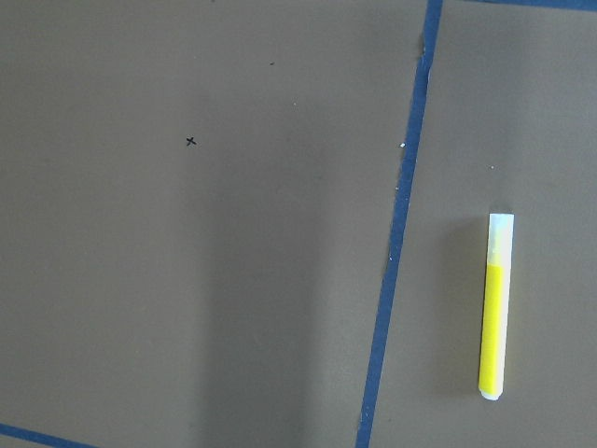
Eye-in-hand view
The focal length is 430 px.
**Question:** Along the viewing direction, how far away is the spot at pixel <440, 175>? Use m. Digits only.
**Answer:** 0.306

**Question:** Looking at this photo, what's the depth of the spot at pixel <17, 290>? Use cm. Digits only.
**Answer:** 36.3

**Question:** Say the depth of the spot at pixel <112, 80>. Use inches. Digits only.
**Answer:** 13.2

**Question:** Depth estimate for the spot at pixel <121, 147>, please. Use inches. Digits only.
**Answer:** 13.4

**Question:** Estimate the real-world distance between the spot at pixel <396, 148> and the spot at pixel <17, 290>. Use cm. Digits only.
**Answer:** 33.2

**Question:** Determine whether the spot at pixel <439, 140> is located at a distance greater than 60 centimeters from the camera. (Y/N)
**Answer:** N

